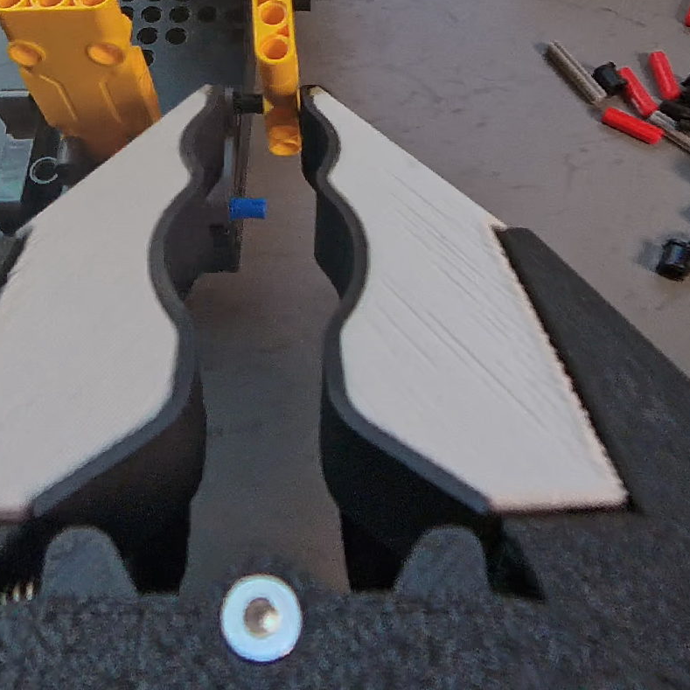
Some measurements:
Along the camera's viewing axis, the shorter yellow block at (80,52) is 12.0 centimeters out.
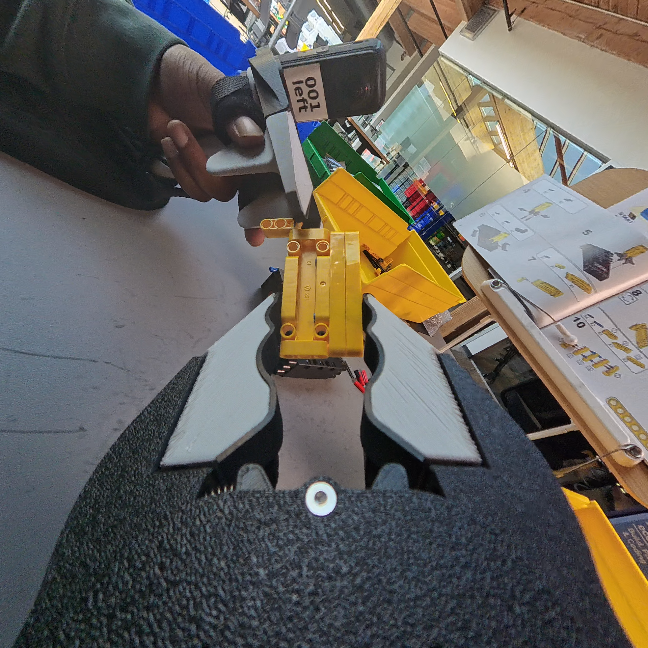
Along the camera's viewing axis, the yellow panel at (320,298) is 13.8 centimeters out.
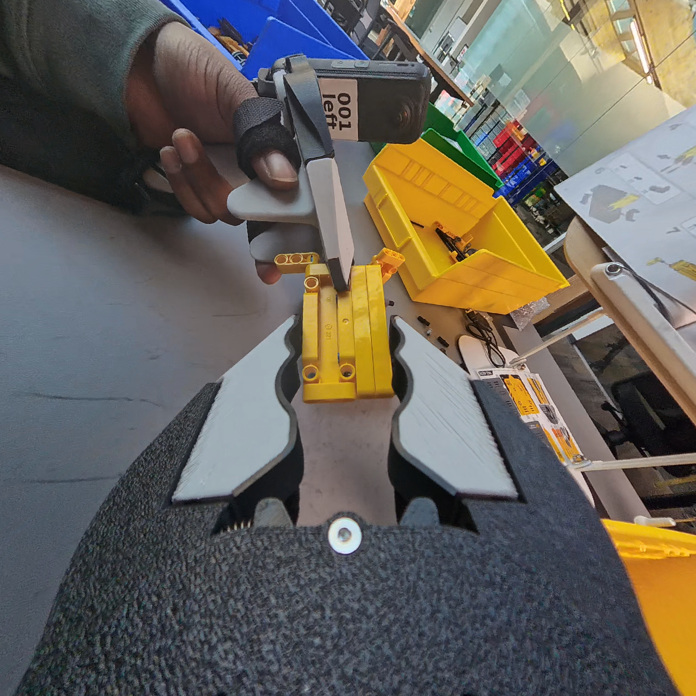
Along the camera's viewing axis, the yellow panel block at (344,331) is 13.8 centimeters out.
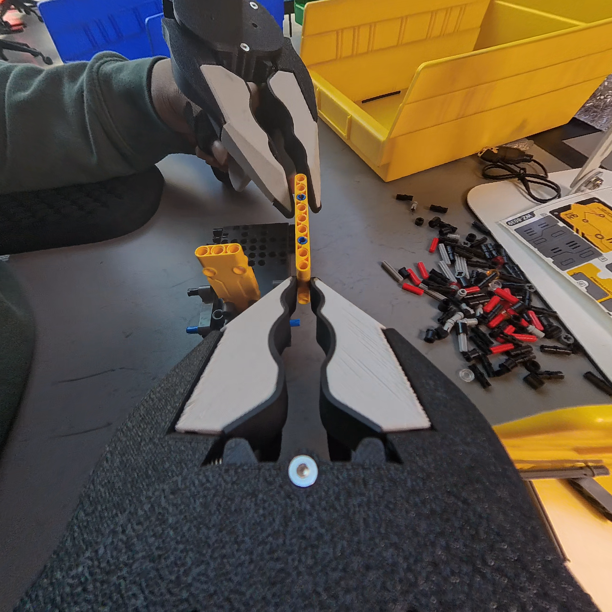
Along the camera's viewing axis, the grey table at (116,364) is 18.5 centimeters out.
